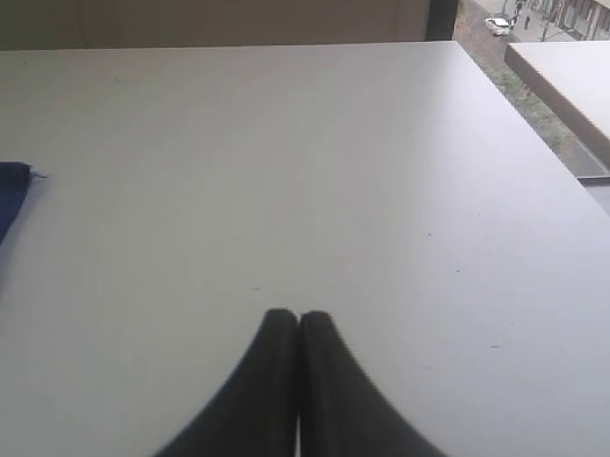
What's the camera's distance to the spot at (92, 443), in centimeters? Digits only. 27.7
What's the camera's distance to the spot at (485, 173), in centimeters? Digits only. 47.4
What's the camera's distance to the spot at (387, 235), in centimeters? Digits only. 40.7
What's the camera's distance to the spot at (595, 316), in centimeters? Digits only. 34.6
